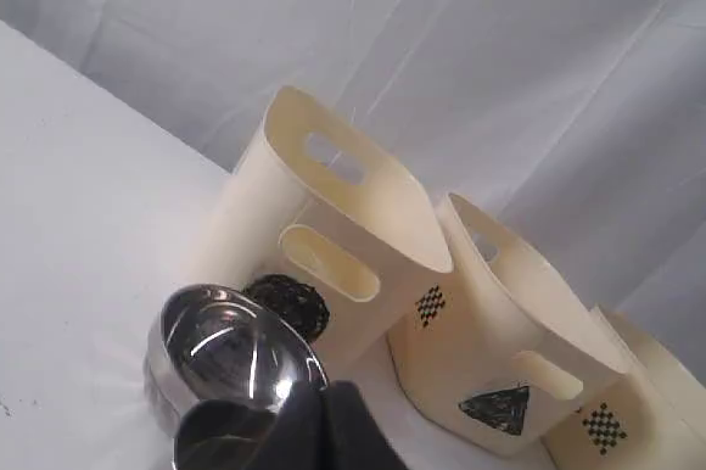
**How far off are the gripper fingertips from the steel bowl at (233, 353)?**
Around 263mm.

